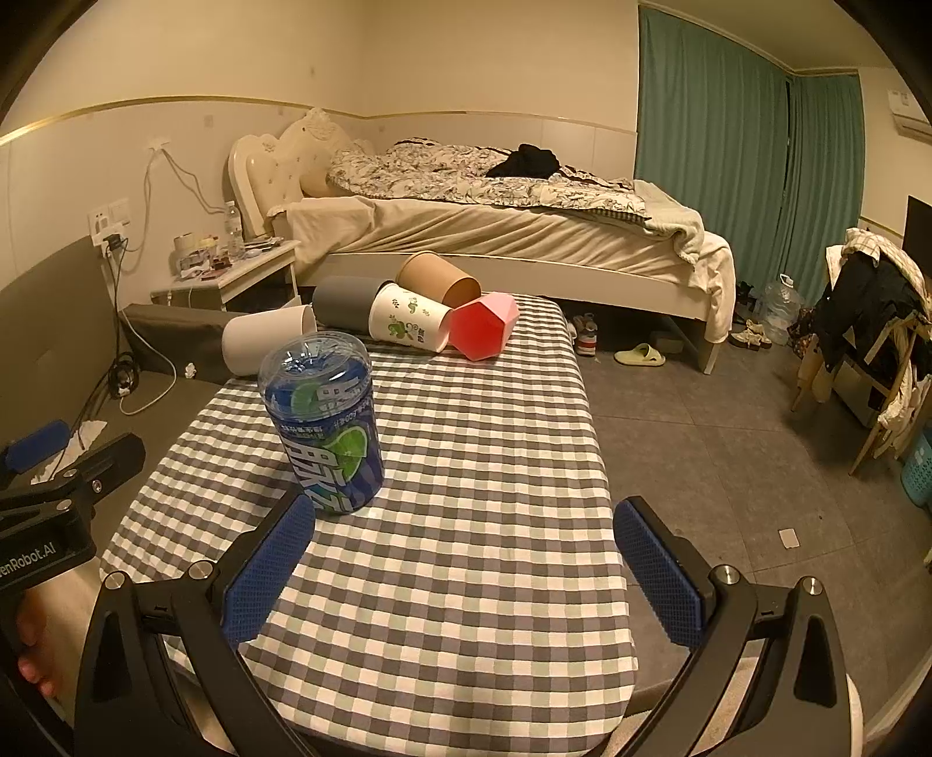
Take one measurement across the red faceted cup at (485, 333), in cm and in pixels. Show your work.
Physical size ≈ 6.5 cm
Opposite edges: (476, 299), (492, 357)
Size in the image = √((492 − 476)² + (357 − 299)²) = 60 px
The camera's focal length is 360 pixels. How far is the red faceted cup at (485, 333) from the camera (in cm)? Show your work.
Distance = focal length × physical size ÷ size in the image = 360 × 6.5 ÷ 60 = 39.0 cm
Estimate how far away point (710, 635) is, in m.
0.045
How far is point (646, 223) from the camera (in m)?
1.064
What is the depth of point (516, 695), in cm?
13.5
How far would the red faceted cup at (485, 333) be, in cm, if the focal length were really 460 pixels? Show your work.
Distance = focal length × physical size ÷ size in the image = 460 × 6.5 ÷ 60 = 49.8 cm
